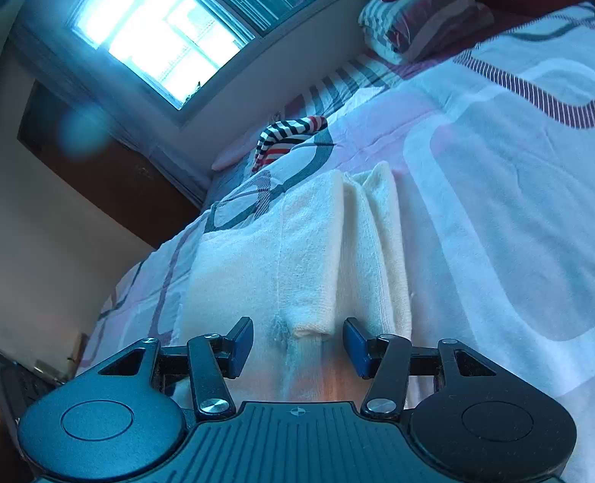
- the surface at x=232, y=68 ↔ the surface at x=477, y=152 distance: 184.8 cm
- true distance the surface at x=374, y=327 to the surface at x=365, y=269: 3.5 cm
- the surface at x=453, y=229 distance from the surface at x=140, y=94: 220.0 cm
